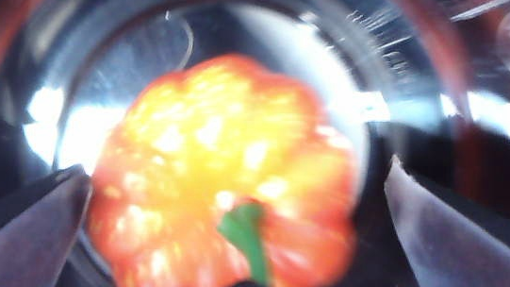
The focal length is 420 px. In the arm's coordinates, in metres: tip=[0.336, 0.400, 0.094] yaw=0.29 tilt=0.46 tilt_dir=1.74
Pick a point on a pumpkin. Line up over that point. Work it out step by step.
Pumpkin: pixel (222, 175)
Going straight down, the gripper lands at: (239, 171)
Error right in the image: about -0.007 m
Error up in the image: about 0.002 m
Image right, in the arm's axes = (cos(yaw), sin(yaw)) = (cos(0.29), sin(0.29)) = (0.958, 0.286)
Image up, in the arm's axes = (-sin(yaw), cos(yaw)) = (-0.286, 0.958)
Move = error right * image right + error up * image up = -0.007 * (0.958, 0.286) + 0.002 * (-0.286, 0.958) = (-0.007, 0.000) m
Goal = tip + move = (0.336, 0.400) + (-0.007, 0.000) = (0.329, 0.400) m
Distance to move = sqrt((-0.007)^2 + 0.000^2) = 0.007 m
Lined up already (within 0.02 m)? 0.007 < 0.02, so yes
